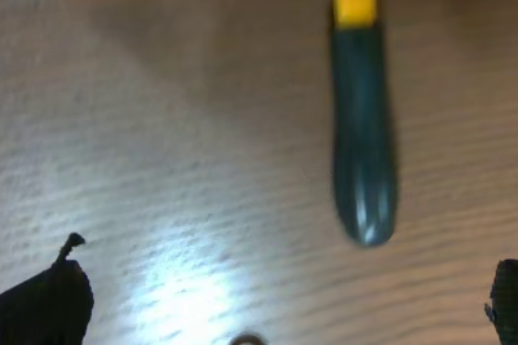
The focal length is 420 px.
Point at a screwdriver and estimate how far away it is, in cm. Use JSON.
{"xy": [363, 142], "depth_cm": 13.3}
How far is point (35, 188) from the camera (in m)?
0.145
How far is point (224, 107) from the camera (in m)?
0.143
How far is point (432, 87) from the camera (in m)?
0.148
